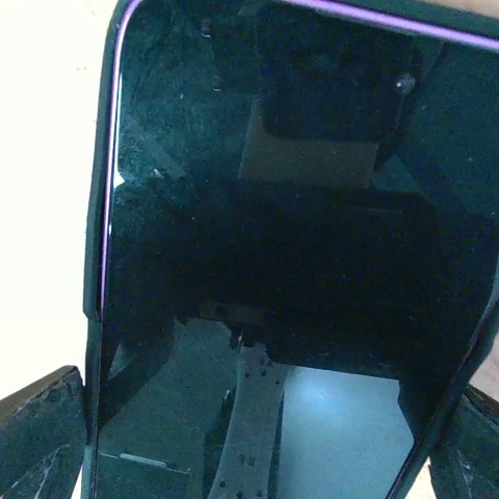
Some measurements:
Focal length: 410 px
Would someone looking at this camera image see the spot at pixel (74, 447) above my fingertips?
no

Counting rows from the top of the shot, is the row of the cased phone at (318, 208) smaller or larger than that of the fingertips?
smaller

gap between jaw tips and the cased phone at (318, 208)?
2.0 inches

